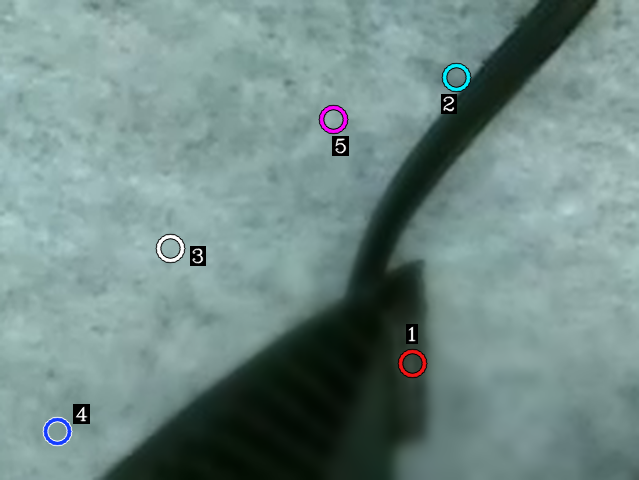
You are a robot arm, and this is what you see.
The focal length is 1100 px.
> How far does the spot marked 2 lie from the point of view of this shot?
It's roughly 114 mm from the lens.
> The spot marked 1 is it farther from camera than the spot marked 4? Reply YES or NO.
NO
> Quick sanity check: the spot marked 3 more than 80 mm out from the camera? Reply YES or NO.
YES
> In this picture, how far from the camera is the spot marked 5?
Maybe 118 mm.
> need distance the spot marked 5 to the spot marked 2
14 mm or so.
